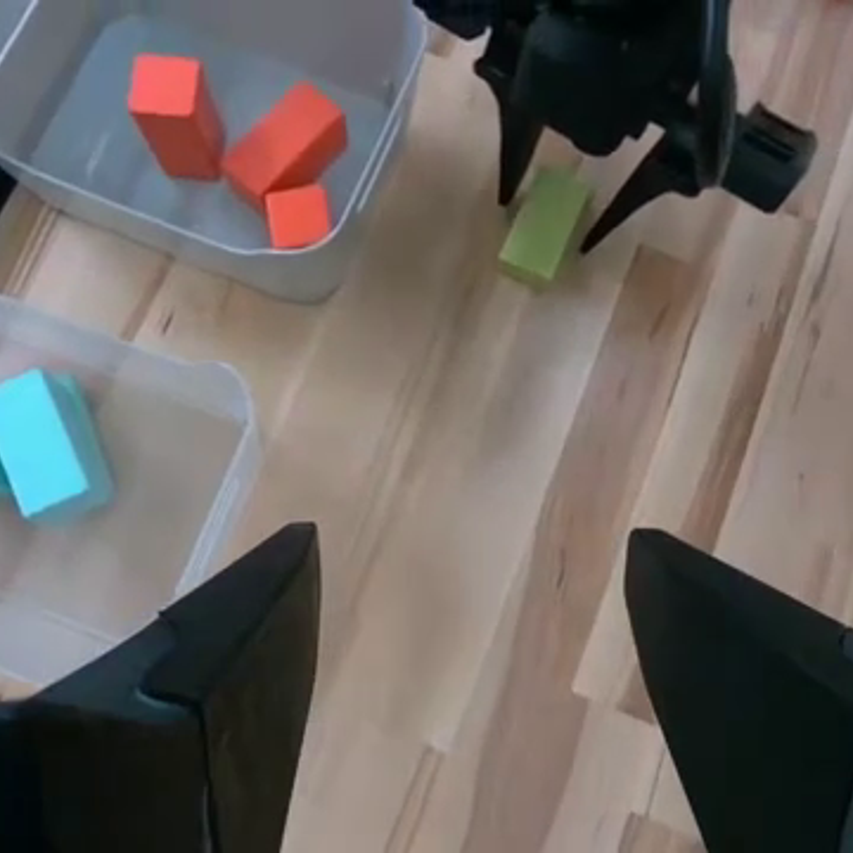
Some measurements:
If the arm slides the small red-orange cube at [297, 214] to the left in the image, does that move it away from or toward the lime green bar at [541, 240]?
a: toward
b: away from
b
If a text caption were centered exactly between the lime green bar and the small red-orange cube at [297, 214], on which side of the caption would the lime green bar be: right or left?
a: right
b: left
a
